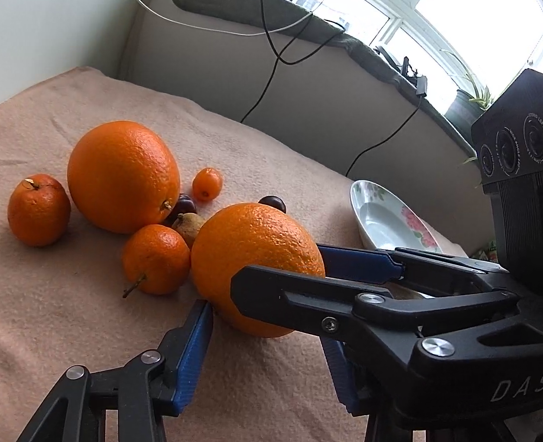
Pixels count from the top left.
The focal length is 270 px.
> Which is nearest the camera out of the surface at (229, 21) and the surface at (461, 118)?
In this photo, of the surface at (229, 21) and the surface at (461, 118), the one closer to the camera is the surface at (229, 21).
> Do you think the surface at (227, 294) or the surface at (439, 200) is closer to the camera?
Of the two, the surface at (227, 294) and the surface at (439, 200), the one nearest the camera is the surface at (227, 294).
> Can you see whether the surface at (224, 95) or the surface at (316, 437) is farther from the camera?
Of the pair the surface at (224, 95) and the surface at (316, 437), the one farther out is the surface at (224, 95).
> Estimate how far from the lens the surface at (324, 389) is. (in inches)
The surface at (324, 389) is at a depth of 5.3 inches.
> Distance between the surface at (229, 21) and the surface at (324, 389) please
(in inches)
The vector from the surface at (229, 21) to the surface at (324, 389) has a length of 19.2 inches.
